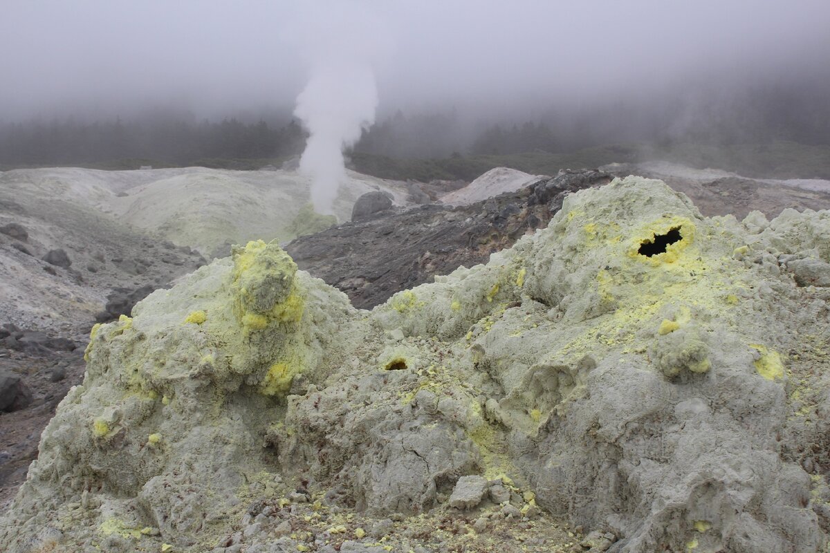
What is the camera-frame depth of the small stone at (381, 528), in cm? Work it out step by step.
Opposite edges: (371, 528), (393, 528)
Actual size across the line of sight ≈ 13.2 cm
Apparent size = 393 − 371 = 22 px
Focal length ≈ 690 px
Distance from the camera = focal length × actual size ÷ apparent size = 690 × 13.2 ÷ 22 = 414.0 cm
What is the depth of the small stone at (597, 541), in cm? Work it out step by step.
Opposite edges: (580, 542), (613, 542)
Actual size across the line of sight ≈ 17.1 cm
Apparent size = 613 − 580 = 33 px
Distance from the camera = focal length × actual size ÷ apparent size = 690 × 17.1 ÷ 33 = 357.5 cm
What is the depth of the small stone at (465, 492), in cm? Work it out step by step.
Opposite edges: (452, 492), (487, 492)
Actual size across the line of sight ≈ 20.8 cm
Apparent size = 487 − 452 = 35 px
Distance from the camera = focal length × actual size ÷ apparent size = 690 × 20.8 ÷ 35 = 410.1 cm
